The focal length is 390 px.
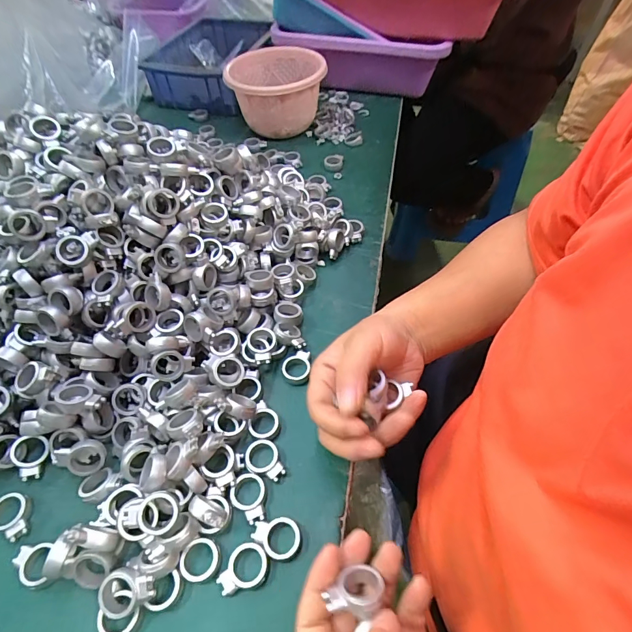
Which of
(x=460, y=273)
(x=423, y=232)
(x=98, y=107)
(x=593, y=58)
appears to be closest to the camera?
(x=460, y=273)

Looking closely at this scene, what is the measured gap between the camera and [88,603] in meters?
0.257

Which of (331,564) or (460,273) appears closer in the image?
(331,564)

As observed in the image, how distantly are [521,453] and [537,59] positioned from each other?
2.991 feet

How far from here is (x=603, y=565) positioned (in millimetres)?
151

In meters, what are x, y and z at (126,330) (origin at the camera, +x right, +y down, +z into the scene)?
(-0.162, 0.013, 0.332)

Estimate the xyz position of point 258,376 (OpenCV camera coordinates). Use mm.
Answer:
(-52, 54, 350)

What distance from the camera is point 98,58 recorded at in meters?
0.769

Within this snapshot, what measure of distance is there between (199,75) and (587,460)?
2.275ft

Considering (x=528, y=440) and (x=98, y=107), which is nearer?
(x=528, y=440)

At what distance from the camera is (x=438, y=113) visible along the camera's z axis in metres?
0.849

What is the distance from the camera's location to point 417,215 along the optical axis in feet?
3.607

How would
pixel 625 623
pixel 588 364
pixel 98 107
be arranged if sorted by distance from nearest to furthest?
pixel 625 623, pixel 588 364, pixel 98 107

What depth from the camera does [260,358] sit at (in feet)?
1.111

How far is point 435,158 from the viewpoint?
0.932 m

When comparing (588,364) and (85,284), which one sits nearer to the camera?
(588,364)

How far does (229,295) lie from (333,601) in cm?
24.2

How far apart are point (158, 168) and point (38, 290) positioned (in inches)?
6.02

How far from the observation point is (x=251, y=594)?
0.844 ft

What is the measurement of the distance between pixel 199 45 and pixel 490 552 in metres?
0.889

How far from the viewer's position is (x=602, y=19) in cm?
144.5

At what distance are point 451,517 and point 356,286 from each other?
0.234 meters

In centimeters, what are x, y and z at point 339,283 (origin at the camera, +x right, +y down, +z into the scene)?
(2.6, -3.5, 42.6)
